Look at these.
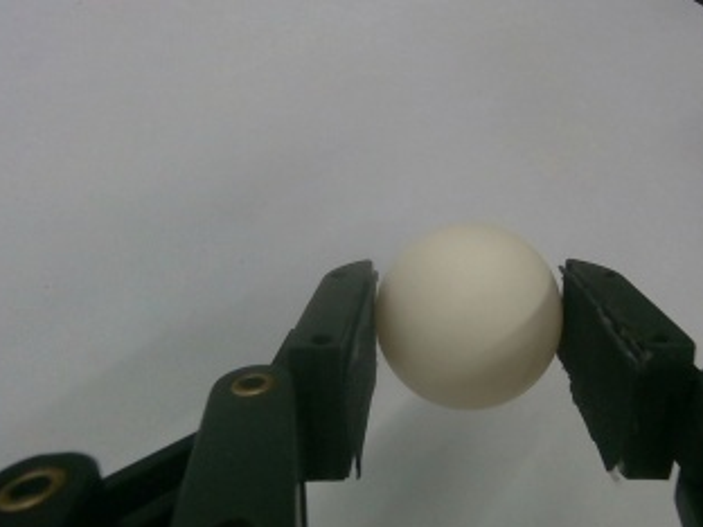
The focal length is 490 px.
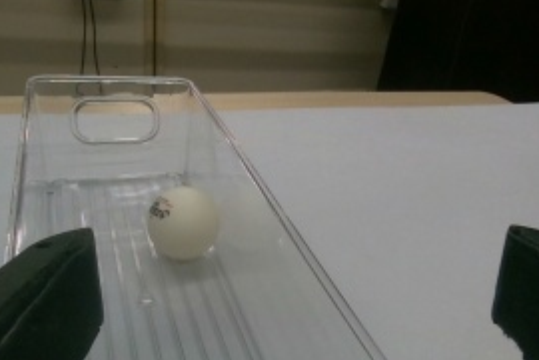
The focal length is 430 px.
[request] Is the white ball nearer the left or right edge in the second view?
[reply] Left.
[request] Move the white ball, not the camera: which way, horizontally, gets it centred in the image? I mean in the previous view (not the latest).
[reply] Left.
